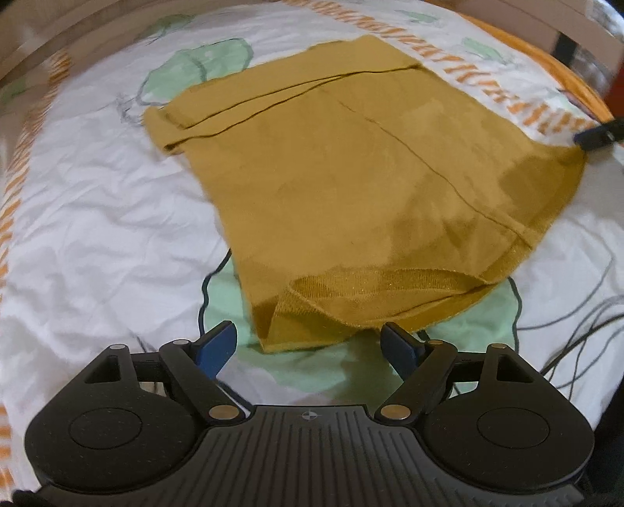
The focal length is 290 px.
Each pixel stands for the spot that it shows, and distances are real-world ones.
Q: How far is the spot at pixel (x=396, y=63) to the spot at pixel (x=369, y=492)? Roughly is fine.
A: about 487 millimeters
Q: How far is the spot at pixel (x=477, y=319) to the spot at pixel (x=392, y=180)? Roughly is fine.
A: about 134 millimeters
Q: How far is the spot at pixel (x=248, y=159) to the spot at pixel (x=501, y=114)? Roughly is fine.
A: about 345 millimeters
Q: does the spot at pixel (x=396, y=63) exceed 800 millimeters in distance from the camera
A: no
